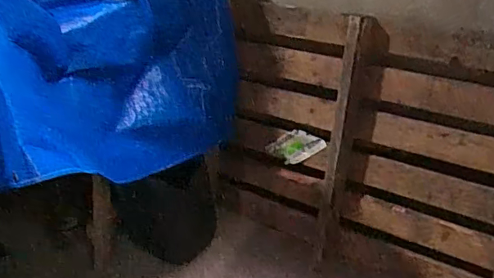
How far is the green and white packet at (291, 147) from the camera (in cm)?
147.8
